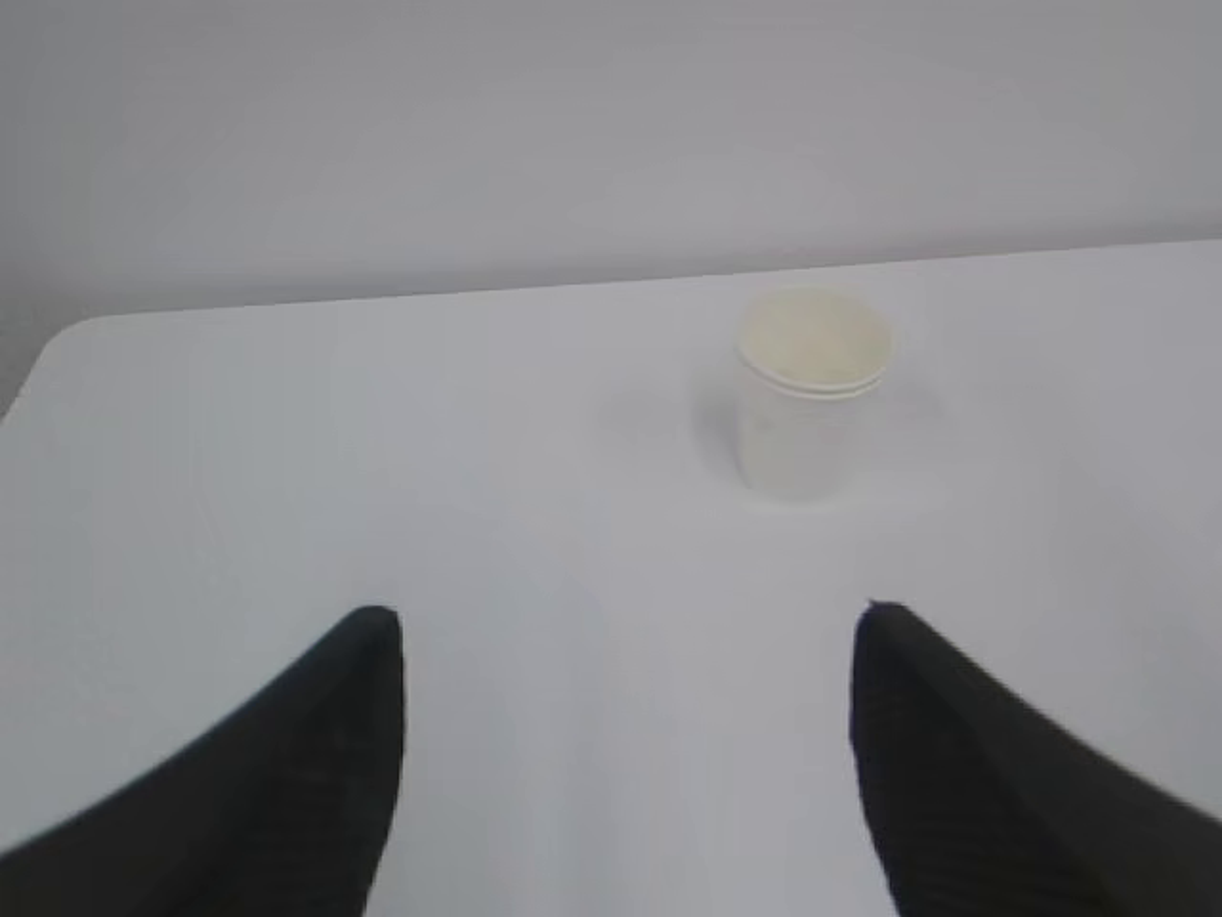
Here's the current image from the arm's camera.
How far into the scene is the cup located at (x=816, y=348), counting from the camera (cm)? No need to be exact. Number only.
44
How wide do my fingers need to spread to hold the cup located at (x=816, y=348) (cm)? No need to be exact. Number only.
6
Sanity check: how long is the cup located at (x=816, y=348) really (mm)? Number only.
99
